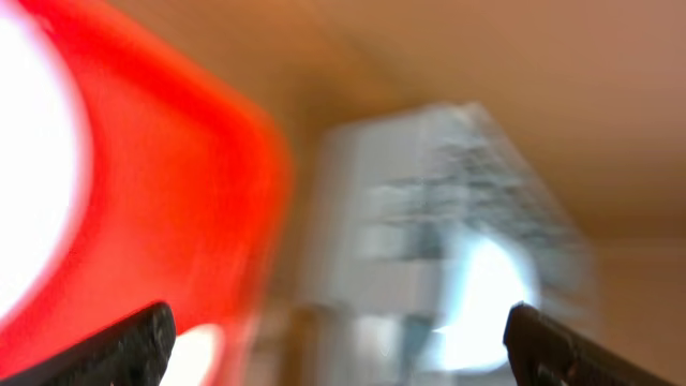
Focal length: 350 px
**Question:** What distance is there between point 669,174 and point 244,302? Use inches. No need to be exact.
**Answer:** Close to 20 in.

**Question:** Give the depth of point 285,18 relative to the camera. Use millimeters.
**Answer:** It's 294 mm away.

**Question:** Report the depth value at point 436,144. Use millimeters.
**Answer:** Looks like 277 mm.

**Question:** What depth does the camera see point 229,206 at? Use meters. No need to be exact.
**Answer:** It's roughly 0.24 m from the lens.

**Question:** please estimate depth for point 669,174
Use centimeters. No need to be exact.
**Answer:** The depth is 43 cm.

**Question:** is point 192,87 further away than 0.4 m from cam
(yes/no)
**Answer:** no

